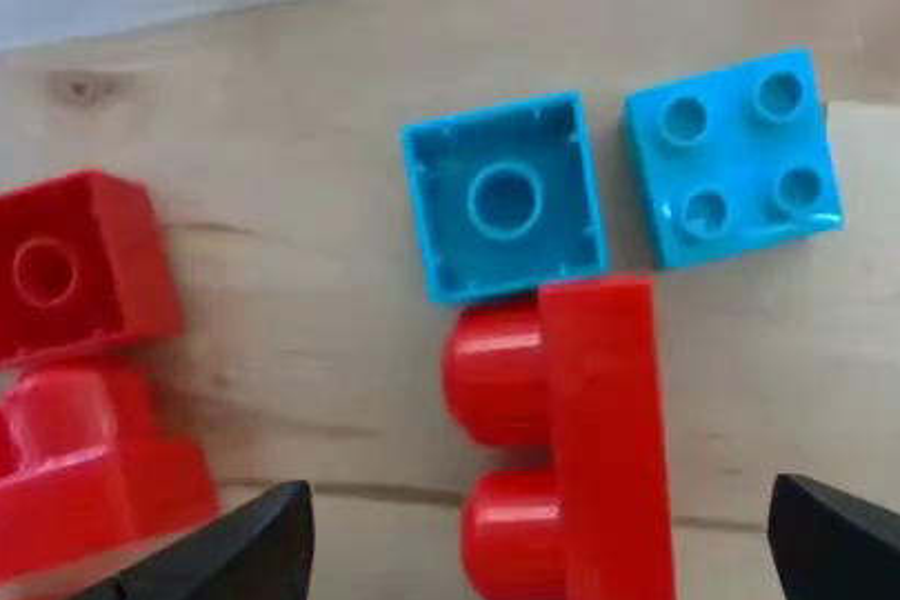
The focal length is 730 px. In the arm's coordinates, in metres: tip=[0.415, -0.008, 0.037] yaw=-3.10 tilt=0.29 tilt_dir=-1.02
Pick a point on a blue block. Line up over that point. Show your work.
Blue block: pixel (727, 143)
Where the gripper would land: (564, 501)
Gap right in the image ≈ 0.027 m
Gap up in the image ≈ 0.061 m
Image right, in the arm's axes = (cos(yaw), sin(yaw)) = (cos(-3.10), sin(-3.10)) = (-0.999, -0.042)
Image up, in the arm's axes = (-sin(yaw), cos(yaw)) = (0.042, -0.999)
Move = gap right × image right + gap up × image up = 0.027 × (-0.999, -0.042) + 0.061 × (0.042, -0.999) = (-0.024, -0.062) m
Target = tip + move = (0.415, -0.008) + (-0.024, -0.062) = (0.391, -0.070) m
Distance to move = √((-0.024)² + (-0.062)²) = 0.066 m
Lined up before the move (within 0.02 m)? 0.066 ≥ 0.02, so no
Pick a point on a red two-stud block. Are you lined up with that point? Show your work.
Red two-stud block: pixel (550, 356)
Where the gripper would land: (564, 501)
Gap right in the image ≈ -0.003 m
Gap up in the image ≈ 0.024 m
Image right, in the arm's axes = (cos(yaw), sin(yaw)) = (cos(-3.10), sin(-3.10)) = (-0.999, -0.042)
Image up, in the arm's axes = (-sin(yaw), cos(yaw)) = (0.042, -0.999)
Move = gap right × image right + gap up × image up = -0.003 × (-0.999, -0.042) + 0.024 × (0.042, -0.999) = (0.004, -0.024) m
Target = tip + move = (0.415, -0.008) + (0.004, -0.024) = (0.419, -0.032) m
Distance to move = √(0.004² + (-0.024)²) = 0.024 m
Lined up (within 0.02 m)? 0.024 ≥ 0.02, so no
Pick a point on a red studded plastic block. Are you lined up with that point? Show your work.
Red studded plastic block: pixel (32, 481)
Where the gripper would land: (564, 501)
Gap right in the image ≈ -0.097 m
Gap up in the image ≈ 0.001 m
Image right, in the arm's axes = (cos(yaw), sin(yaw)) = (cos(-3.10), sin(-3.10)) = (-0.999, -0.042)
Image up, in the arm's axes = (-sin(yaw), cos(yaw)) = (0.042, -0.999)
Move = gap right × image right + gap up × image up = -0.097 × (-0.999, -0.042) + 0.001 × (0.042, -0.999) = (0.097, 0.003) m
Target = tip + move = (0.415, -0.008) + (0.097, 0.003) = (0.512, -0.005) m
Distance to move = √(0.097² + 0.003²) = 0.097 m
Lined up (within 0.02 m)? 0.097 ≥ 0.02, so no
